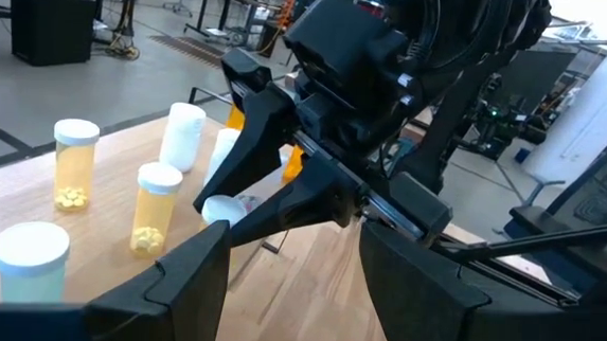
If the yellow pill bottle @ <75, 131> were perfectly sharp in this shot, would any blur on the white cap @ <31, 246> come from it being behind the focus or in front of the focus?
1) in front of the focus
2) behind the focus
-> 1
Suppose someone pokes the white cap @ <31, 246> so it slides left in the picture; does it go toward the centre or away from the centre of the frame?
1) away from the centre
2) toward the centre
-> 1
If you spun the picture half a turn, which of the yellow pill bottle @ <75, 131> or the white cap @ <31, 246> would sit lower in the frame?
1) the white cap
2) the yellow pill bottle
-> 2
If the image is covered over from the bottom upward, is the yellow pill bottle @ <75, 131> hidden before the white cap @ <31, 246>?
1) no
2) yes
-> 1
